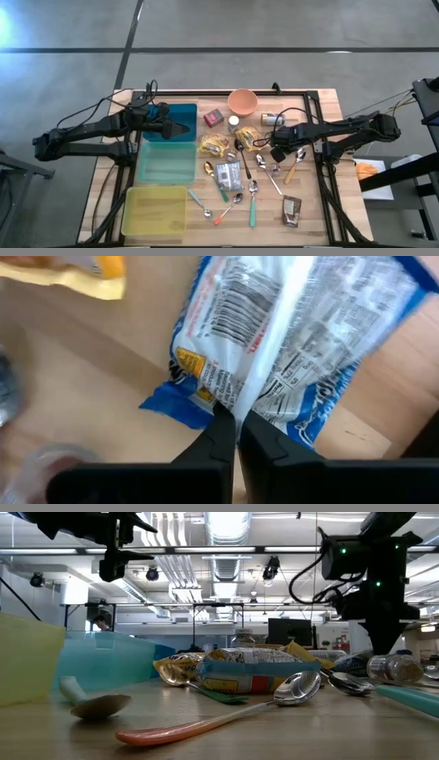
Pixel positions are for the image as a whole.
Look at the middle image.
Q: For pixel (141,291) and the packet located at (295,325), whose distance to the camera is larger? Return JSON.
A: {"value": "pixel (141,291)"}
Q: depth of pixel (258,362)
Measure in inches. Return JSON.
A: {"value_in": 3.8}
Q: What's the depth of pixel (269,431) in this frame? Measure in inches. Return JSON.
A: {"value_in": 3.0}
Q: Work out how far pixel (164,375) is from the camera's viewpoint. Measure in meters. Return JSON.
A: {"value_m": 0.136}
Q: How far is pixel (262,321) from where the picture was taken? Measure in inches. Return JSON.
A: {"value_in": 3.8}
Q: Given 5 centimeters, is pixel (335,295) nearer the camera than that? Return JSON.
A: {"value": false}
